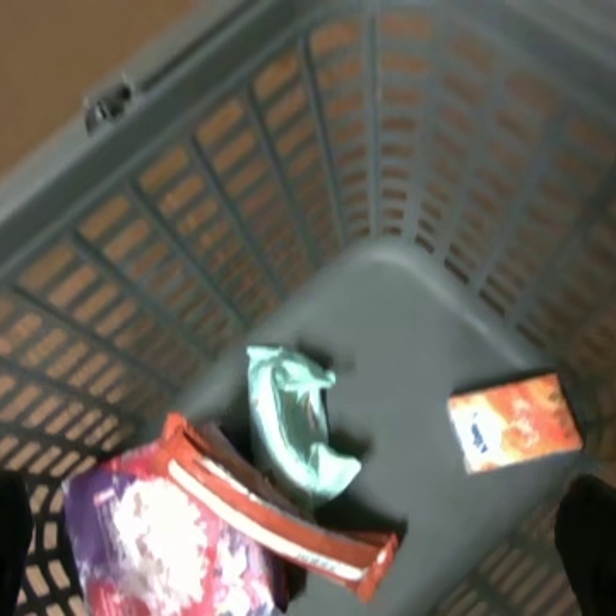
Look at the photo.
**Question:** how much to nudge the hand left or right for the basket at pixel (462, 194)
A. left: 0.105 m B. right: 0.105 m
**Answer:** B

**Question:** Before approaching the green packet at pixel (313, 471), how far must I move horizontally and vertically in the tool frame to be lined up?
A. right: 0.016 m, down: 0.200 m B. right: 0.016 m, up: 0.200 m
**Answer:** A

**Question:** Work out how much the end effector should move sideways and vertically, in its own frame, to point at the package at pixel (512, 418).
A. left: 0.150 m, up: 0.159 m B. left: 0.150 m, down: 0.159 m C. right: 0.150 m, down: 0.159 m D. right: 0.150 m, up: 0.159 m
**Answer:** C

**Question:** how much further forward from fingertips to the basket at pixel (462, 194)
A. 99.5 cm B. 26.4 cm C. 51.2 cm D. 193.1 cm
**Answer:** B

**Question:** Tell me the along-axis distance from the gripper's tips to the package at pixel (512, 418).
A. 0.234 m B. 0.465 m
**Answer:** A

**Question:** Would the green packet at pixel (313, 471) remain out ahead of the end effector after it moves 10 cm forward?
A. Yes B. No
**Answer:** A

